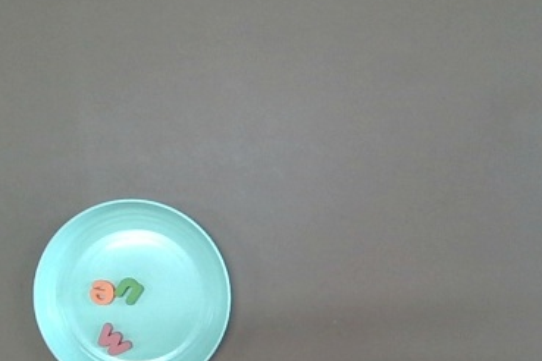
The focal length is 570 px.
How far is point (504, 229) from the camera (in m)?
0.59
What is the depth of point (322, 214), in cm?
59.0
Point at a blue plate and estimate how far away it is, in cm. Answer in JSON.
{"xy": [131, 278], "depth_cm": 59.1}
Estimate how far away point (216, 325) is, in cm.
57.8
